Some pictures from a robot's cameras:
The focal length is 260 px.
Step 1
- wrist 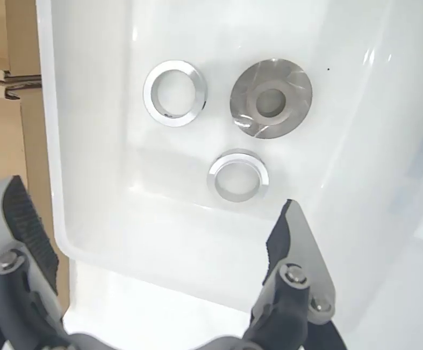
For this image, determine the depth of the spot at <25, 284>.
Roughly 2.6 in
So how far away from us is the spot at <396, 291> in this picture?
Roughly 10.9 in
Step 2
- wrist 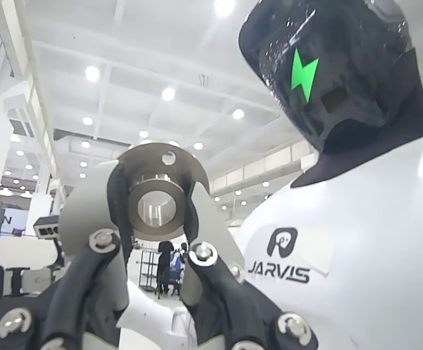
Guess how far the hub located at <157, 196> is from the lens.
Roughly 5.3 in
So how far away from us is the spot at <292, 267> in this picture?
Roughly 9.2 in
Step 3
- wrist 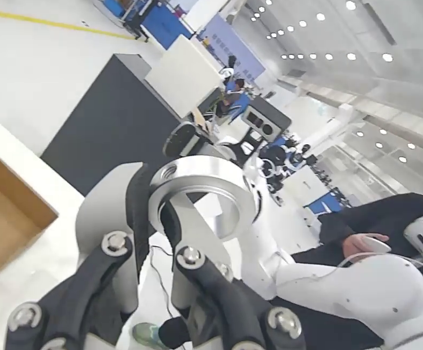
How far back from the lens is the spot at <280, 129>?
Roughly 15.7 in
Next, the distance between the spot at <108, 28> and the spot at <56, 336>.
Roughly 244.9 in
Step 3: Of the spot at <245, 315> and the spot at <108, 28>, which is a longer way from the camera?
The spot at <108, 28>
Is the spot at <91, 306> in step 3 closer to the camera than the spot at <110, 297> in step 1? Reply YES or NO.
YES
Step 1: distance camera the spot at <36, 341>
Roughly 2.1 in
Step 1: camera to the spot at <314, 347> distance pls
Roughly 3.2 in
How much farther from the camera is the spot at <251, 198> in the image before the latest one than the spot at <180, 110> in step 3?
303.7 in
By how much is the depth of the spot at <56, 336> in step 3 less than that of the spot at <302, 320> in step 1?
0.8 in
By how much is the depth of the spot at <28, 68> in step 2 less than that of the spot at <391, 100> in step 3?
88.3 in
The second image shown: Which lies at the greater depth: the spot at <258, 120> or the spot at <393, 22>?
The spot at <258, 120>
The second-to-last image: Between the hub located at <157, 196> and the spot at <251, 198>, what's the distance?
Roughly 350.0 in
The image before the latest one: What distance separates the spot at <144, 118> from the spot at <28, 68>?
Roughly 127.7 in
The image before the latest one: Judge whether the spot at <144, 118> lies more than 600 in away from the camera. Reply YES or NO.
NO
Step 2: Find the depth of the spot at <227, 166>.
Roughly 357.8 in
